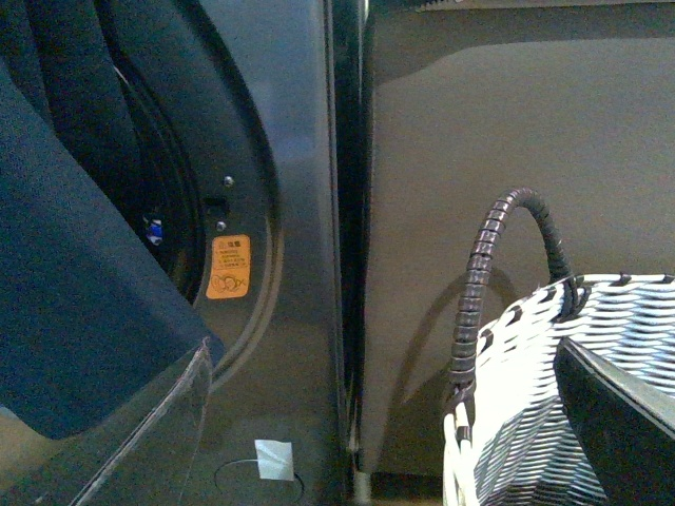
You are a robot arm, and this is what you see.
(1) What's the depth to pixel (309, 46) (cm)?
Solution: Roughly 25.3cm.
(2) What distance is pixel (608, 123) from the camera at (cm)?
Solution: Looks like 28.2cm.
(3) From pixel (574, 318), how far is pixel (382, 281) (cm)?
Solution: The distance is about 15.0cm.
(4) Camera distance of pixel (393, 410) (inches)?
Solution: It's 17.7in away.
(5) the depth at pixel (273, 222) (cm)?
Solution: Pixel (273, 222) sits about 31.8cm away.
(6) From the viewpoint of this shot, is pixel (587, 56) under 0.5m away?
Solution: Yes
